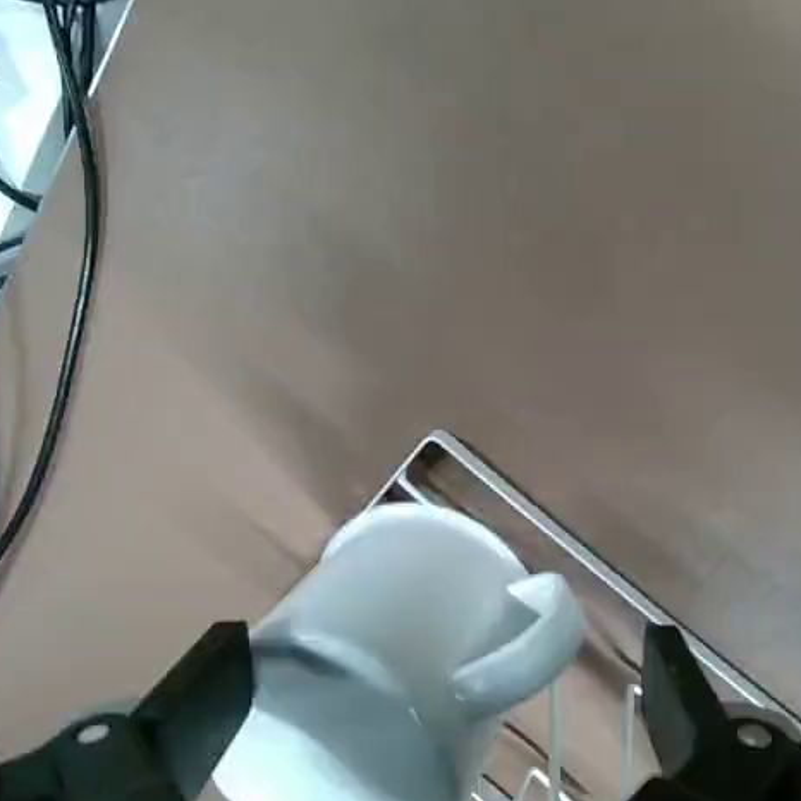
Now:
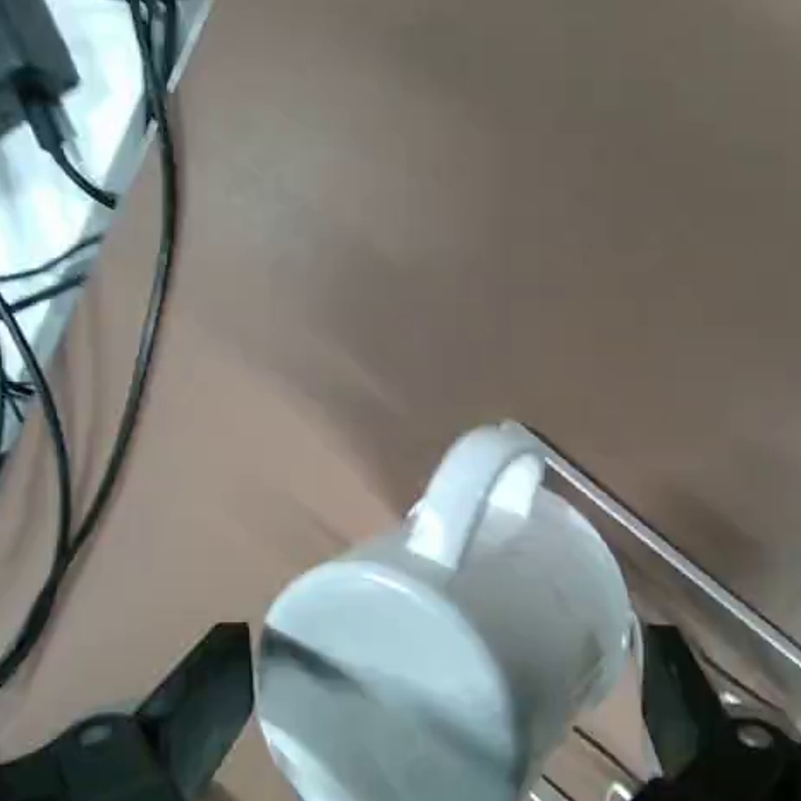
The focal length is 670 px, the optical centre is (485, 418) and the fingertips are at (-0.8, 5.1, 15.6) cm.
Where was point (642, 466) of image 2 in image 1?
[559, 469]
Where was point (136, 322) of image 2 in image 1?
[62, 323]
